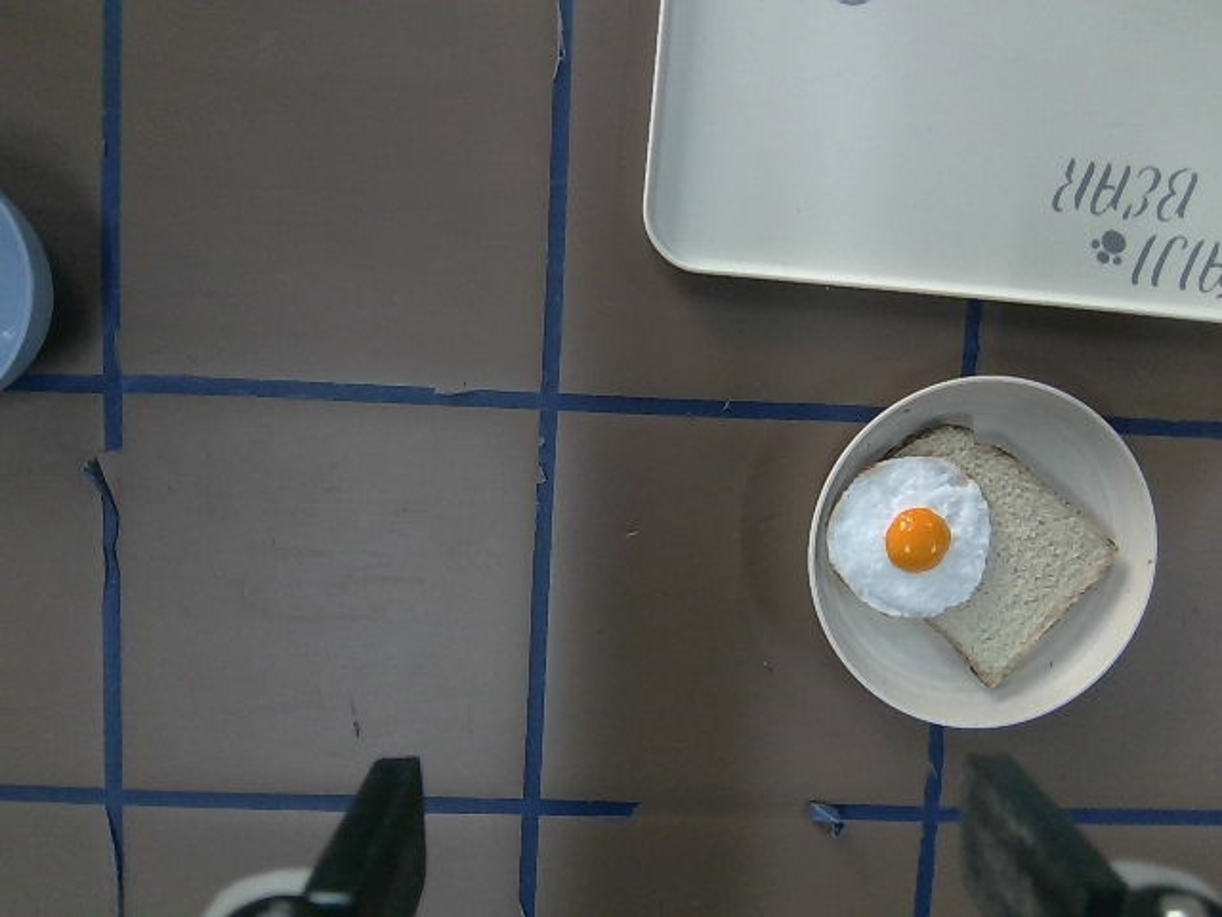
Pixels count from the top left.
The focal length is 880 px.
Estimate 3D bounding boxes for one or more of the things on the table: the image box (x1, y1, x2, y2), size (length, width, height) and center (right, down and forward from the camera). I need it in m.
- white bowl: [808, 376, 1157, 728], [0.196, 0.196, 0.025], [0.210, 0.054, 0.506] m

